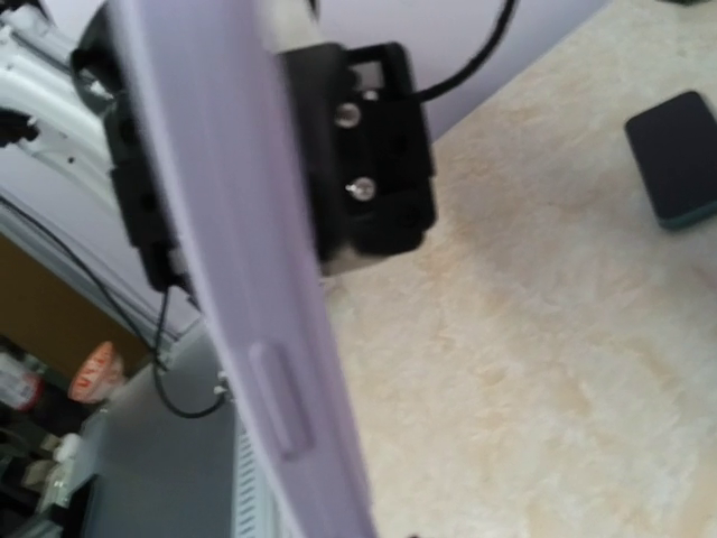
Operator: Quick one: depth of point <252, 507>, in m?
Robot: 0.480 metres.
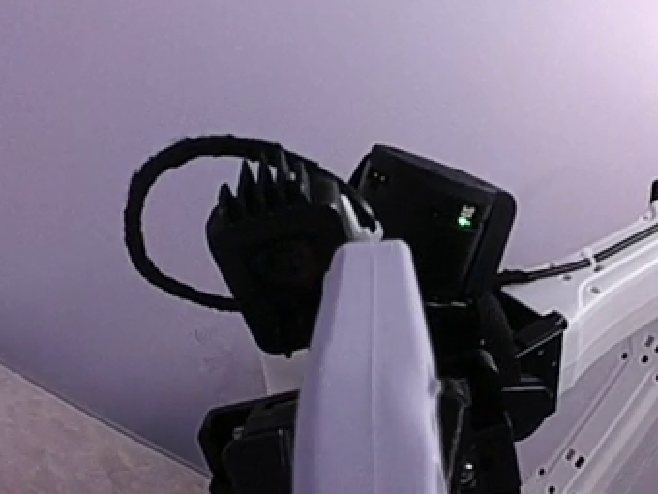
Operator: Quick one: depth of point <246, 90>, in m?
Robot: 0.677 metres.
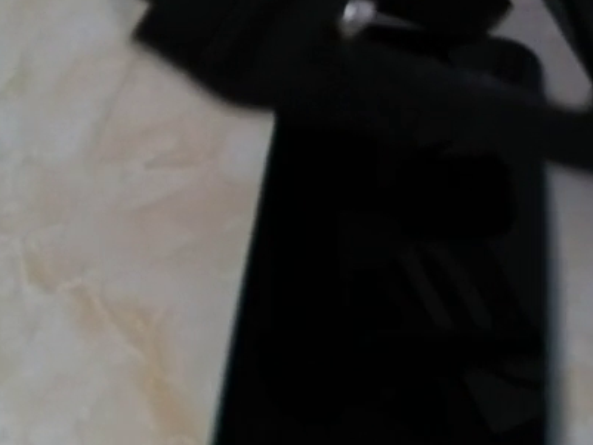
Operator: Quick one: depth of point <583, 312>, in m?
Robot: 0.172 metres.
